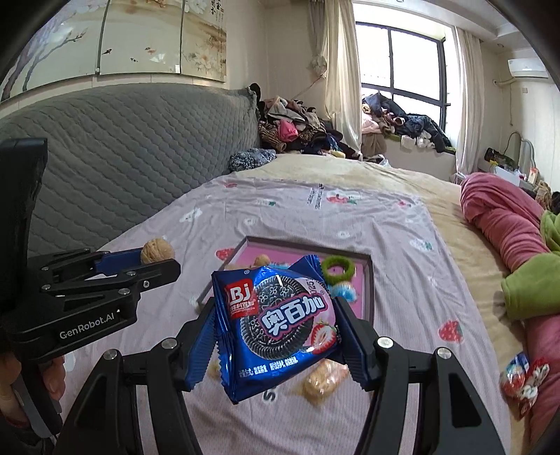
| depth at pixel (207, 107) (centimeters) | 103.4 |
| depth at pixel (291, 416) (centimeters) | 21.1 |
| depth at pixel (344, 112) (centimeters) | 202.9 |
